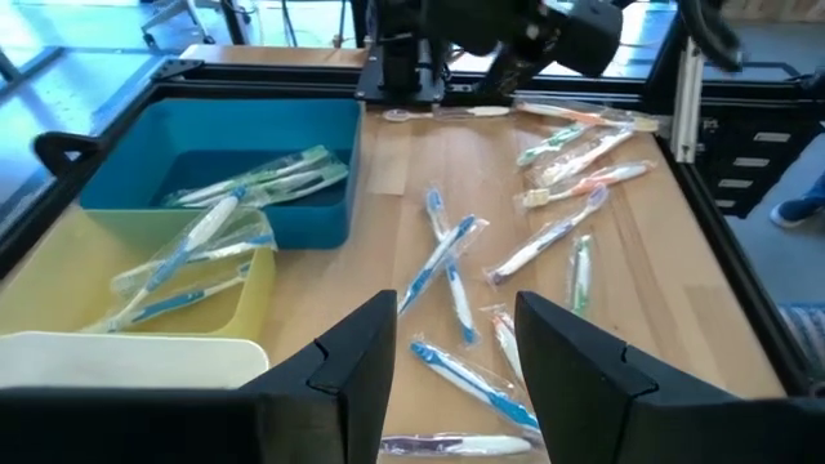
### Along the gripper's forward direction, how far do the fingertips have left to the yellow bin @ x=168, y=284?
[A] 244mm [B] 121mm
[A] 244mm

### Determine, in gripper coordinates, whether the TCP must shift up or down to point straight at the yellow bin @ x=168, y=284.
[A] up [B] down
[B] down

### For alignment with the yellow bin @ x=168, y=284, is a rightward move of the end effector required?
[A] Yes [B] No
[B] No

